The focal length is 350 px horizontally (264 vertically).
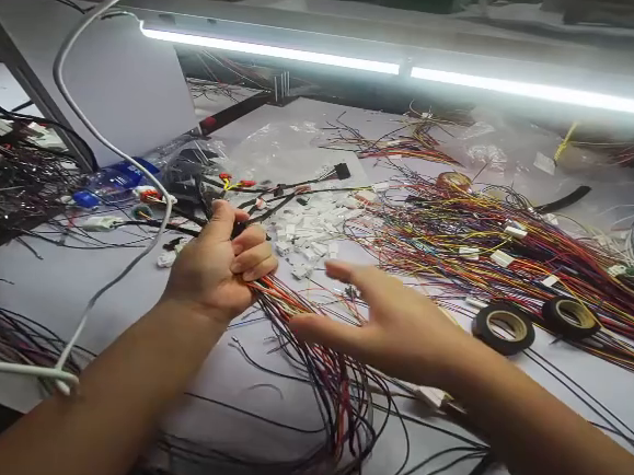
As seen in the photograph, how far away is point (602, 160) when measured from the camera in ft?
1.982

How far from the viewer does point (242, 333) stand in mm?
410

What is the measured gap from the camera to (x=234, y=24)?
28.0cm

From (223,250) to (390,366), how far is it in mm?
170

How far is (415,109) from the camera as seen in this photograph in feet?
2.645

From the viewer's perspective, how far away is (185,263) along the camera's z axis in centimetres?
29.8

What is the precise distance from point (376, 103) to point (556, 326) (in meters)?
0.761

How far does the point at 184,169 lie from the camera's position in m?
0.507

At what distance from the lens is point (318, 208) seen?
548 millimetres

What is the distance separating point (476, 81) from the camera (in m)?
0.254

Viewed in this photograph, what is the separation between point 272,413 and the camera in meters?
0.355

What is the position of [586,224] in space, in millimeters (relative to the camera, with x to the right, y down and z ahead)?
(418, -24, 491)

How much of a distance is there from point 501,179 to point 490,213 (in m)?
0.123

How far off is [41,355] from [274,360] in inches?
8.88

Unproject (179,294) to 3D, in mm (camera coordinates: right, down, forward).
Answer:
(-102, 54, 292)

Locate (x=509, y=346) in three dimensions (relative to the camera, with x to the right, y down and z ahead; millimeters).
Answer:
(209, 155, 379)
